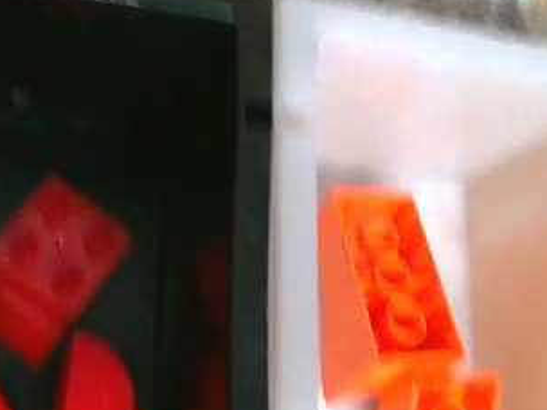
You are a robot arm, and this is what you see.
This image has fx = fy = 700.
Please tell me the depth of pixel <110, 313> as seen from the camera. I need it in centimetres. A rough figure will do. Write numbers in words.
twenty-two centimetres
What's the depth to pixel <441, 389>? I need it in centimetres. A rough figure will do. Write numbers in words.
twenty-two centimetres
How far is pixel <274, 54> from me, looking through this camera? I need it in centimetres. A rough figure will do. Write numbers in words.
eighteen centimetres
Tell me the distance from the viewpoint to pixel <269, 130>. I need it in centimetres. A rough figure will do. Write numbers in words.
eighteen centimetres
